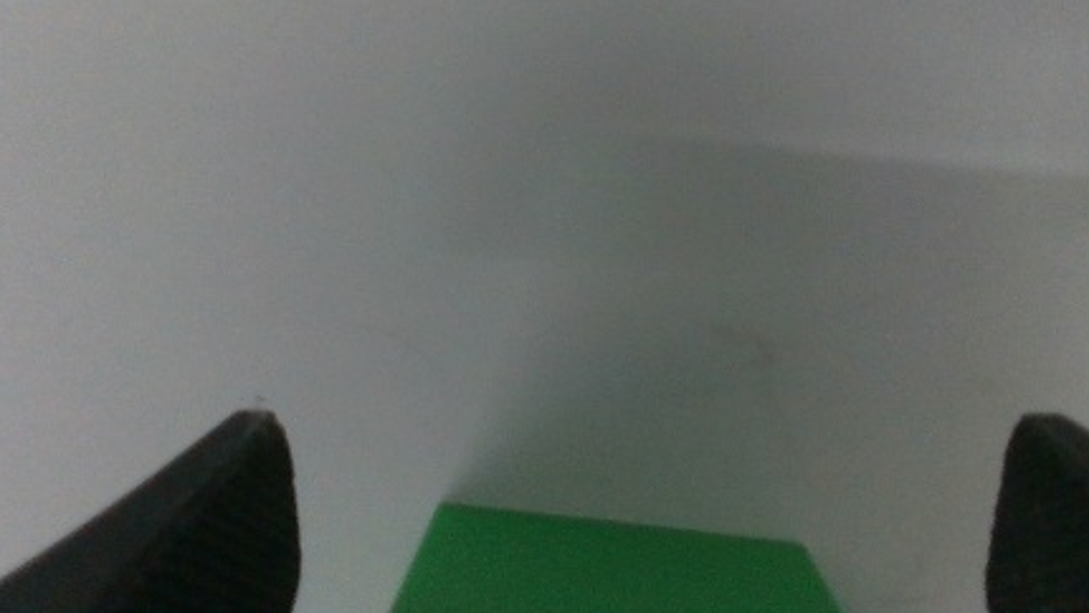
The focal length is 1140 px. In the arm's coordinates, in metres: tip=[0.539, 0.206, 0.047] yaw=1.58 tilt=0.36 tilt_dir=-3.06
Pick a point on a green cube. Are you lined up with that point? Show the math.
Green cube: pixel (629, 599)
Going straight down, the gripper lands at: (637, 443)
Error right in the picture ≈ 0.000 m
Error up in the picture ≈ -0.018 m
Picture right, in the arm's axes = (cos(yaw), sin(yaw)) = (cos(1.58), sin(1.58)) = (-0.009, 1.000)
Picture up, in the arm's axes = (-sin(yaw), cos(yaw)) = (-1.000, -0.009)
Move = error right × picture right + error up × picture up = 0.000 × (-0.009, 1.000) + (-0.018) × (-1.000, -0.009) = (0.018, 0.000) m
Goal = tip + move = (0.539, 0.206) + (0.018, 0.000) = (0.557, 0.206) m
Distance to move = √(0.018² + 0.000²) = 0.018 m
Lined up (within 0.02 m)? 0.018 < 0.02, so yes
